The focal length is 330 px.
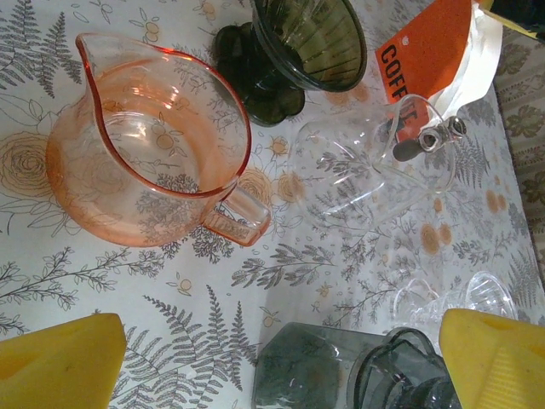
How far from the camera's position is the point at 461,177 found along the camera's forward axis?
50.0cm

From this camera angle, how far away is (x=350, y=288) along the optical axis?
317 mm

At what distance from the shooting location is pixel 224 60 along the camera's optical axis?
0.272 metres

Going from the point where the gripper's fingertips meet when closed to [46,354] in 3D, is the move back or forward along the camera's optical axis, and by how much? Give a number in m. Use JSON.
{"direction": "back", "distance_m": 0.026}

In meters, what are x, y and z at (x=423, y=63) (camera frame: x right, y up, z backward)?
(0.167, 0.159, -0.370)

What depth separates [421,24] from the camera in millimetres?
366

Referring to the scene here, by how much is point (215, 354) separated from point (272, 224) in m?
0.109

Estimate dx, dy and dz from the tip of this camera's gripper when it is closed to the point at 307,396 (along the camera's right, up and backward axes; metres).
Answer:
(0.018, -0.080, -0.103)

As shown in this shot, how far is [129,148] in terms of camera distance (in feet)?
0.734

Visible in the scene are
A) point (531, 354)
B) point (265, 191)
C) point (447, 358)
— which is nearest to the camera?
point (531, 354)

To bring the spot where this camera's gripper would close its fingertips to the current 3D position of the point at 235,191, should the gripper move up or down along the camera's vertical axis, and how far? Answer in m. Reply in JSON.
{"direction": "up", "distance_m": 0.042}

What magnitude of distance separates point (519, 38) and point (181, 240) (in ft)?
2.702

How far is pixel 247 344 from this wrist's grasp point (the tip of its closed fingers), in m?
0.167

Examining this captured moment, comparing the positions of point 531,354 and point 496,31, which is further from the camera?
point 496,31

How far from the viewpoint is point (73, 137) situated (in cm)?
17.9

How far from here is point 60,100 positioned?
20.5 cm

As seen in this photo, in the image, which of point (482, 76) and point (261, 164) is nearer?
point (261, 164)

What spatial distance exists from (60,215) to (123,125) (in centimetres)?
7.2

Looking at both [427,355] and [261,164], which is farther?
[261,164]

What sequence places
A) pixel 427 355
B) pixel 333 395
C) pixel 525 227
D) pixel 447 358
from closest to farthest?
1. pixel 447 358
2. pixel 333 395
3. pixel 427 355
4. pixel 525 227

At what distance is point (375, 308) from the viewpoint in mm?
333

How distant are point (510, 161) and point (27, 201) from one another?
2.455ft

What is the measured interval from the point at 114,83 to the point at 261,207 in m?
0.107

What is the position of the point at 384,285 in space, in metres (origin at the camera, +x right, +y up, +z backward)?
(0.115, -0.085, -0.348)

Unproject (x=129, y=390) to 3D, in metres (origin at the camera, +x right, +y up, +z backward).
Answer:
(-0.087, -0.110, -0.195)

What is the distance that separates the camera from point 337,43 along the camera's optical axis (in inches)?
10.76

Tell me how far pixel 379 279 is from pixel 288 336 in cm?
14.0
